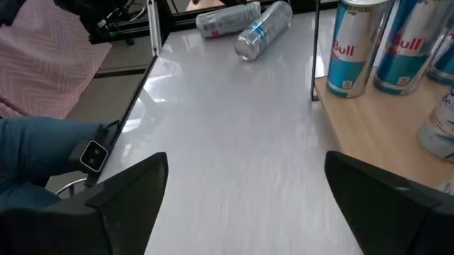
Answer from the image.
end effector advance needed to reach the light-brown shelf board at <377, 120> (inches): 7
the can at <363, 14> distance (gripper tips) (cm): 22
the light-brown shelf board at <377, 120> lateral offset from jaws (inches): right 7
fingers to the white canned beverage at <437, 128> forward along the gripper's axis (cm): 12
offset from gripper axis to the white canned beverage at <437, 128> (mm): right 205 / down 27
